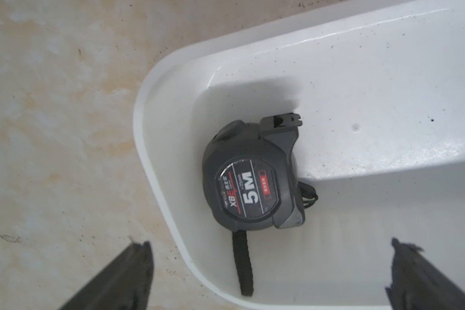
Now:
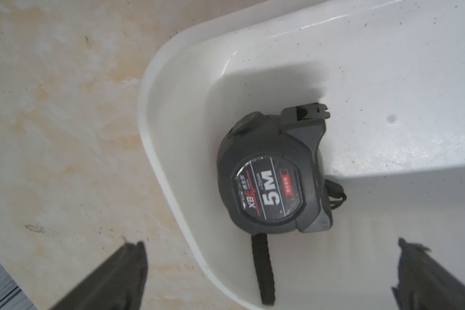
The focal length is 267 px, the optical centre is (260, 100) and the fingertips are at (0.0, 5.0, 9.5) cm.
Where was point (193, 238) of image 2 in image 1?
[180, 236]
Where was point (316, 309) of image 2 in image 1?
[292, 297]
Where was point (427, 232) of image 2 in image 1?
[388, 226]
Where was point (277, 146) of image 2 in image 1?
[256, 150]
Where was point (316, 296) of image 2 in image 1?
[291, 286]
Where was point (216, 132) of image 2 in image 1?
[201, 138]
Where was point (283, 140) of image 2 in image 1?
[262, 144]
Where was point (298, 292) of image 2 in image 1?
[276, 284]
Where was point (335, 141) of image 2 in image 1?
[308, 147]
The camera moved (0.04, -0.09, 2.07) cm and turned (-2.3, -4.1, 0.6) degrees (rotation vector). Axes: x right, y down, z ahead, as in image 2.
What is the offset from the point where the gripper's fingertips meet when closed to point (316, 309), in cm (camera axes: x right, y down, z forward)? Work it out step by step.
Match in image 1: (292, 297)
Lens distortion: small
Without the rotation = (292, 297) rotated by (2.3, 4.1, -0.6) degrees = (312, 283)
Shift in y = 283 − 309 = -26 px
Pixels from centre = 283 − 100 = 183 px
Depth = (focal length × move down − pixels from centre × move ahead) / shift = (267 × (-0.09) − 183 × 2.07) / (-26) = (-24.03 − 378.81) / (-26) = -402.84 / (-26) = 15.5 cm
Right of the camera ≈ 3.3 cm
Down from the camera ≈ 11.3 cm
From the fingertips = (right, down, depth) − fingertips = (3.3, 11.3, 15.5) − (0.0, 5.0, 9.5) = (3.3, 6.3, 6.0) cm
Would closing now pinch that exact spot? no
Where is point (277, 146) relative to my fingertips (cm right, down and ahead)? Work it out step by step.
Match in image 1: (256, 150)
Lens distortion: small
Without the rotation = (256, 150) rotated by (2.3, 4.1, -0.6) degrees = (276, 139)
Shift in y = 139 − 146 = -7 px, too small to triangulate
Estimated depth ≈ 14.3 cm
Right of the camera ≈ 0.9 cm
Down from the camera ≈ 2.3 cm
From the fingertips = (right, down, depth) − fingertips = (0.9, 2.3, 14.3) − (0.0, 5.0, 9.5) = (0.9, -2.7, 4.8) cm
Would closing now pinch that exact spot? no
